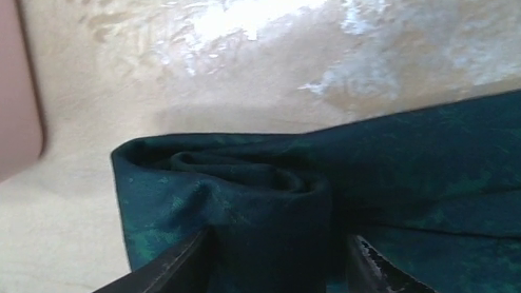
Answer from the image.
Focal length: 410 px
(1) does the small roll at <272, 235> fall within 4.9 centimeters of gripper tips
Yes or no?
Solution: Yes
